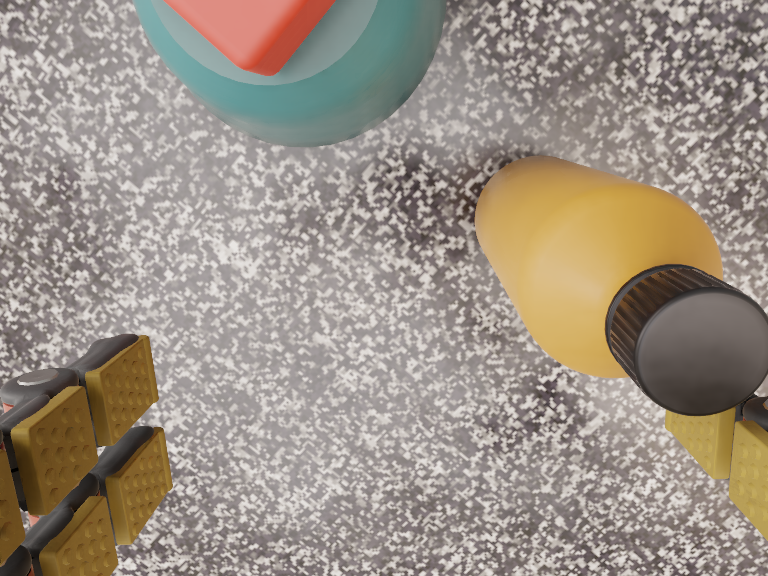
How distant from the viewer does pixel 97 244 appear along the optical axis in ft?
0.920

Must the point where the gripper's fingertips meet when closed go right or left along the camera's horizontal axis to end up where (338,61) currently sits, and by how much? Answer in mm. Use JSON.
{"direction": "left", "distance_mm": 20}

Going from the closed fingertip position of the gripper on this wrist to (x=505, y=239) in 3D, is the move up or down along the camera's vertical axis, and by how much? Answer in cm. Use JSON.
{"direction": "up", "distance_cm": 4.5}

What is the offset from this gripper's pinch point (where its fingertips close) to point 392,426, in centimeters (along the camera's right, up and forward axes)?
(-0.3, -3.5, 13.3)

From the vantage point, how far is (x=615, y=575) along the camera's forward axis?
317 mm

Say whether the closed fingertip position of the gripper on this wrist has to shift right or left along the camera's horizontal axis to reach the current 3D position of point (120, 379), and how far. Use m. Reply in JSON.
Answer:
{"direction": "left", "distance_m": 0.067}

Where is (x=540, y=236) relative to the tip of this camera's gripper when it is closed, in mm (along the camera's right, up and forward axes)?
(33, 43, -7)

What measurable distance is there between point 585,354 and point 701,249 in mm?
36

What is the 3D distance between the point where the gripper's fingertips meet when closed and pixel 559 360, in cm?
4.1

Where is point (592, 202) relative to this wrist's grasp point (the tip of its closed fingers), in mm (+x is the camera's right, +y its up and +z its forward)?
(44, 51, -12)

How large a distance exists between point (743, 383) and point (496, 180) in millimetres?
147

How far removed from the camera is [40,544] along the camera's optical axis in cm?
12.4

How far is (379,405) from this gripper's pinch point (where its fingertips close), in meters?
0.133

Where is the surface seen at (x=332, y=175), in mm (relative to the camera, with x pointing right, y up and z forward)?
(-22, 48, 269)

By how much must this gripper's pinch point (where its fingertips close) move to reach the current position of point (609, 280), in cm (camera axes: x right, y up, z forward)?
(4.4, 3.2, -2.3)

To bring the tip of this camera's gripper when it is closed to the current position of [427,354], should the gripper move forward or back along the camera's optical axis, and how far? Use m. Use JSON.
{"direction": "forward", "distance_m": 0.123}

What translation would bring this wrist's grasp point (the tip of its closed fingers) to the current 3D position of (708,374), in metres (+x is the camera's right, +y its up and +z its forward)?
(0.054, 0.014, -0.048)

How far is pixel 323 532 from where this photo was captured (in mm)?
316

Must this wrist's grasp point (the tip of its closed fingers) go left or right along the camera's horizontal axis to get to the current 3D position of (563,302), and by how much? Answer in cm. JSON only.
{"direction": "right", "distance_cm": 3.7}

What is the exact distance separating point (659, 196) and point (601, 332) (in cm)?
3.7
